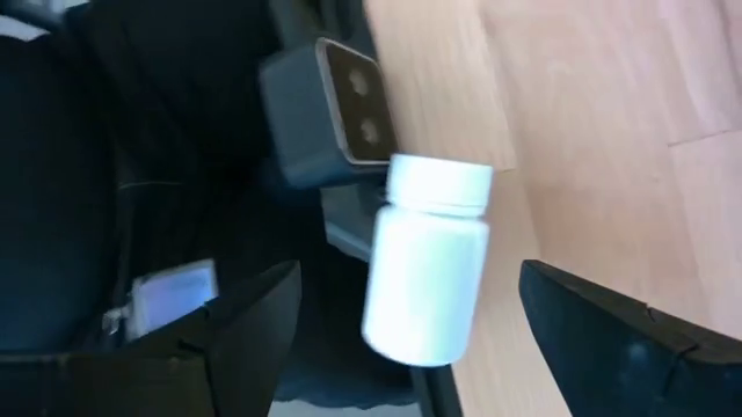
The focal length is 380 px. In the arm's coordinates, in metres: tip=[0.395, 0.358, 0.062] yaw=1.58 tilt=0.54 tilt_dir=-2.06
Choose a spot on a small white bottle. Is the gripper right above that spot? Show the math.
Small white bottle: at (431, 235)
Where the gripper would land: (451, 245)
Offset right in the image ≈ 0.005 m (measured in the arm's xy plane; from this camera angle, the point appears left of the landing spot)
Offset up in the image ≈ 0.011 m
Image right, in the arm's axes = (cos(yaw), sin(yaw)) = (cos(1.58), sin(1.58)) = (-0.009, 1.000)
Image up, in the arm's axes = (-sin(yaw), cos(yaw)) = (-1.000, -0.009)
Move = offset right × image right + offset up × image up = 0.005 × (-0.009, 1.000) + 0.011 × (-1.000, -0.009) = (-0.011, 0.005) m
Target = tip + move = (0.395, 0.358) + (-0.011, 0.005) = (0.384, 0.363) m
Distance to move = √((-0.011)² + 0.005²) = 0.012 m
Lined up (within 0.02 m)? 0.012 < 0.02, so yes
